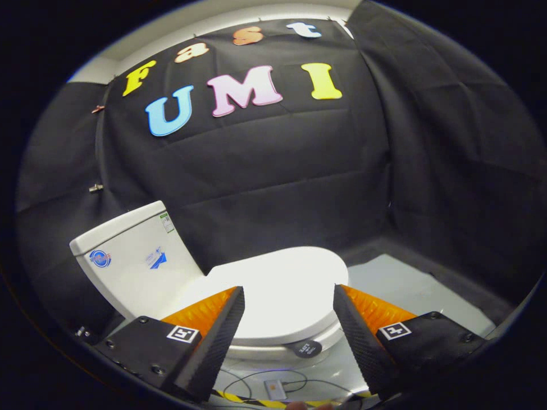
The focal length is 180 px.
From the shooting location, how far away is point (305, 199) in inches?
37.37

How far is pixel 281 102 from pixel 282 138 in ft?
0.738

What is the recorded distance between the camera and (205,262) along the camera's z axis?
3.476 feet

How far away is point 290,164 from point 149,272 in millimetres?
797

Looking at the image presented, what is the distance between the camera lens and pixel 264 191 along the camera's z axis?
930mm

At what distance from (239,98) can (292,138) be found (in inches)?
14.99

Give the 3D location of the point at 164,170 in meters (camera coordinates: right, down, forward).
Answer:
(-0.614, -0.220, 0.876)

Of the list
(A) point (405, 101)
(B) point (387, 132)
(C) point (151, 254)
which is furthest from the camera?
(B) point (387, 132)

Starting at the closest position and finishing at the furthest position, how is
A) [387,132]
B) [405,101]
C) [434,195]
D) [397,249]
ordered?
[405,101] < [434,195] < [387,132] < [397,249]

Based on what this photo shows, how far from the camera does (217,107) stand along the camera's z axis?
0.797 metres

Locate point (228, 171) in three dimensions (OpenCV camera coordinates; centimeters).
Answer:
(-23.0, -19.2, 89.4)

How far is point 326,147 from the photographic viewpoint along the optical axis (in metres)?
0.864

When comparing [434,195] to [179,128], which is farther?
[179,128]

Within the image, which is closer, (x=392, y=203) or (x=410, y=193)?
(x=410, y=193)

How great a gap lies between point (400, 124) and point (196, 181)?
44.23 inches

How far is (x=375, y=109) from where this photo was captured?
0.783 m

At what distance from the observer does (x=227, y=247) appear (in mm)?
1024

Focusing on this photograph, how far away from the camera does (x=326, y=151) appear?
0.870m

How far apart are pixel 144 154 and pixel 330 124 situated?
3.485ft

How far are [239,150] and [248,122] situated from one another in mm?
171

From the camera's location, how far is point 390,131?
30.75 inches

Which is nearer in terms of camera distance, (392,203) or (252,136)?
(252,136)

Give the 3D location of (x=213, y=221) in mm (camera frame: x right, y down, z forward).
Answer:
(-330, 101, 975)
